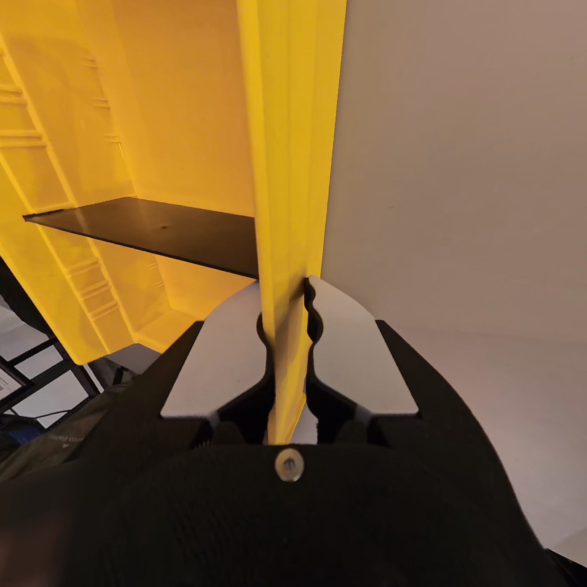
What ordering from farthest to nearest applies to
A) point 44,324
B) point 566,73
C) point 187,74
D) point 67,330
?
1. point 44,324
2. point 67,330
3. point 187,74
4. point 566,73

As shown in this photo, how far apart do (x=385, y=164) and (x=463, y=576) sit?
6.02 inches

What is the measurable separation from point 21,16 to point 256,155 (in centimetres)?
19.8

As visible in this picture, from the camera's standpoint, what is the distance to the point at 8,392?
82.3cm

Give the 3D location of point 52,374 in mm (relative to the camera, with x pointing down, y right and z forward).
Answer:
(513, -1532, 1564)

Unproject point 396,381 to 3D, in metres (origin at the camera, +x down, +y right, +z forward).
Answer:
(0.026, 0.030, 0.072)

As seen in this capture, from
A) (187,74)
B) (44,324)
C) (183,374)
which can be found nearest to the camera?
(183,374)

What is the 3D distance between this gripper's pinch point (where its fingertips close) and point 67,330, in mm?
204

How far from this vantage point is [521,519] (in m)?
0.046

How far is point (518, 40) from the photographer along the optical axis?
97 millimetres

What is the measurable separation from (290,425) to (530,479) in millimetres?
205

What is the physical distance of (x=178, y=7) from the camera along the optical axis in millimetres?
138

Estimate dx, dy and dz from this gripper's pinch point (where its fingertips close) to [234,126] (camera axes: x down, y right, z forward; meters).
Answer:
(-0.099, -0.036, 0.011)

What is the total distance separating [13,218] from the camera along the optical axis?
0.542ft

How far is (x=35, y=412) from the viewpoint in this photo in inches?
83.90

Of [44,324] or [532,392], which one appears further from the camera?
[44,324]

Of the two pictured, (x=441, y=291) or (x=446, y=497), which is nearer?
(x=446, y=497)

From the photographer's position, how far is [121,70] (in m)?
0.170

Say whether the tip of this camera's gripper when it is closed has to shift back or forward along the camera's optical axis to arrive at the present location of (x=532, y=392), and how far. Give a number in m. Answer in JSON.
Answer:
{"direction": "forward", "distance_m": 0.019}

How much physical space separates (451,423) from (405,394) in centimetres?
1.2

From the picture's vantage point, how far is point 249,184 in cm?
16.9

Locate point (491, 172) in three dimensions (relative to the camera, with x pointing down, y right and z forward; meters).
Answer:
(-0.058, 0.096, 0.119)

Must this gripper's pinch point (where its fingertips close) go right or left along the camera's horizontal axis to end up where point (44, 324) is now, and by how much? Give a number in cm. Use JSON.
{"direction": "left", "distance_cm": 53.1}

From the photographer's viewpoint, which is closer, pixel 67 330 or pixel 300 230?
pixel 300 230

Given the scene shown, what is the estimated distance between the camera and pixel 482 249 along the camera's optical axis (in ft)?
0.448

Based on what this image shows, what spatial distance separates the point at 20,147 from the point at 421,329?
0.294 metres

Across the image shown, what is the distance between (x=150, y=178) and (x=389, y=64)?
0.185 m
